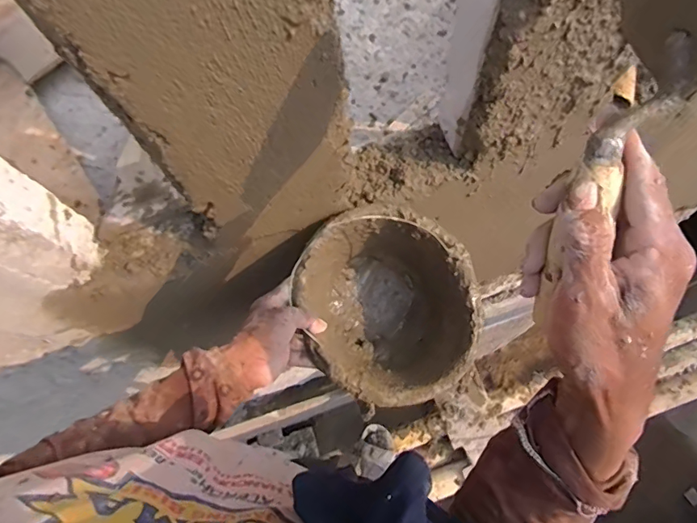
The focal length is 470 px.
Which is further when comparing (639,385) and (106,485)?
(106,485)

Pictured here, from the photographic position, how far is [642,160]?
0.826 feet

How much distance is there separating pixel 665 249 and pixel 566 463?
0.148 m

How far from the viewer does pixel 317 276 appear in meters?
0.638

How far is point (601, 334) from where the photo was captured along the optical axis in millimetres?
243

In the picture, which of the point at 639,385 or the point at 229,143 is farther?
the point at 229,143

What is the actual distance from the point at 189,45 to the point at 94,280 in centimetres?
40.2

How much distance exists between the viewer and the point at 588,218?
0.246 metres

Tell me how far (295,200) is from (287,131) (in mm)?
134

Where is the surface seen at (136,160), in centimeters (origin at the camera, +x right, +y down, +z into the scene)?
(-28.3, -13.5, 64.9)

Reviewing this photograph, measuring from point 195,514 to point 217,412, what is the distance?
19.7cm

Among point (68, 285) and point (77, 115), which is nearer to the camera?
point (68, 285)

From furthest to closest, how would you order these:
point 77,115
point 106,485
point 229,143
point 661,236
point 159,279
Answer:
1. point 77,115
2. point 159,279
3. point 229,143
4. point 106,485
5. point 661,236

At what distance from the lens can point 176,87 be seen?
367 millimetres

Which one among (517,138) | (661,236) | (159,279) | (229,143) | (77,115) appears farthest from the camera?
(77,115)

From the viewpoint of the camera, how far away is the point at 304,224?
0.639 metres

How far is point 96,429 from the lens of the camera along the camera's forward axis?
1.483 ft

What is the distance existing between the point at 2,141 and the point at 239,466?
2.772 ft

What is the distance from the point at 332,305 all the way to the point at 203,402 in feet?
0.968

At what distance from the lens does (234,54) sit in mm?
355

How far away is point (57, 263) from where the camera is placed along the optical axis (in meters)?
0.566

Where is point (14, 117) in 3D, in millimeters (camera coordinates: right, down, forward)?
(-636, -274, 938)

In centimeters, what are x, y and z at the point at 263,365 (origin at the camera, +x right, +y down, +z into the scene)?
(-9.5, 11.9, 53.2)
